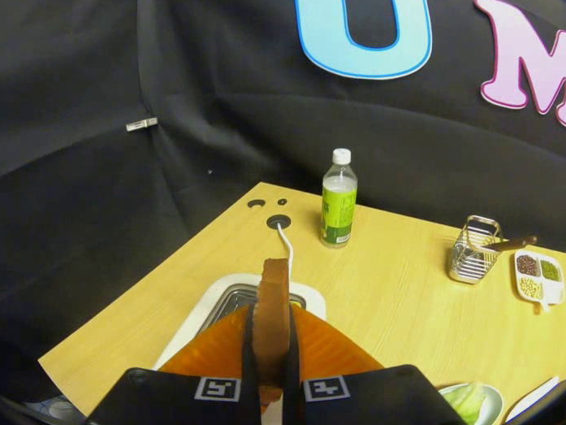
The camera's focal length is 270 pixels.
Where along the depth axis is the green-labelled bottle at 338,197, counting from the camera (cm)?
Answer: 46.0 cm.
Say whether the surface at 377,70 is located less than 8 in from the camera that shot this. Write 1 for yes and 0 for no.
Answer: 0
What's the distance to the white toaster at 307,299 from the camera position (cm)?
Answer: 23.3 cm.
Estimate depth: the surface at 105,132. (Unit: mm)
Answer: 604 mm.
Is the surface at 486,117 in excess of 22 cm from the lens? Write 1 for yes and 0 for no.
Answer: 1
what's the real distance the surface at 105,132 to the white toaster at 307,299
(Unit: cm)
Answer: 73.4 cm.
